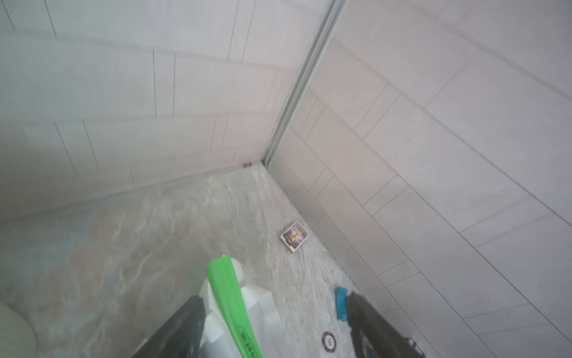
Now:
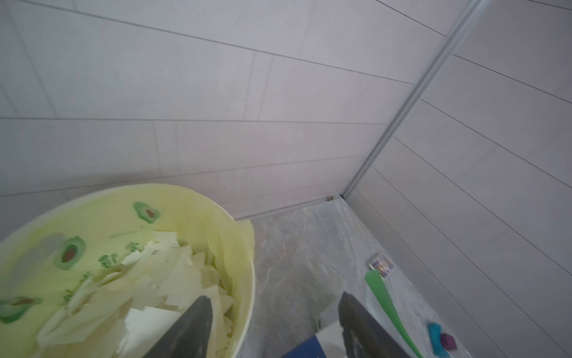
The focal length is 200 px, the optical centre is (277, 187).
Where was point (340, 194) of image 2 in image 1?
[261, 159]
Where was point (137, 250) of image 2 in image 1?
out of view
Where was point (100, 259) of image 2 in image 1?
out of view
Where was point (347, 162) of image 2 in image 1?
[257, 120]
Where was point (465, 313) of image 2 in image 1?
[370, 272]
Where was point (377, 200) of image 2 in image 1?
[295, 164]
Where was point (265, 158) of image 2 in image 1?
[109, 108]
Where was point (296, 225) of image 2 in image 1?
[195, 199]
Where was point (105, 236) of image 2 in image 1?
out of view
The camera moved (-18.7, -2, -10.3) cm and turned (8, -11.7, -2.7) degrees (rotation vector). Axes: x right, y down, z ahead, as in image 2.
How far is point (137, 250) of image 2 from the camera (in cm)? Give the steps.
Same point in image 1: out of view, so can't triangulate
Depth ≈ 33.9 cm
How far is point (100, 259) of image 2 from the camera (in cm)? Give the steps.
Same point in image 1: out of view, so can't triangulate
Depth ≈ 29.8 cm
